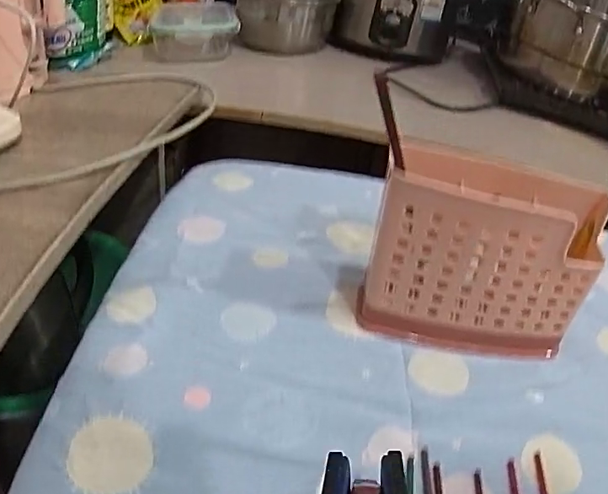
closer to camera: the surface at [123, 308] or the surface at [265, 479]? The surface at [265, 479]
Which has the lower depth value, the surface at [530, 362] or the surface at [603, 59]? The surface at [530, 362]
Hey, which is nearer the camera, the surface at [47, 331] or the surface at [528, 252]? The surface at [528, 252]
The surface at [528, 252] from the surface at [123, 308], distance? 331 millimetres
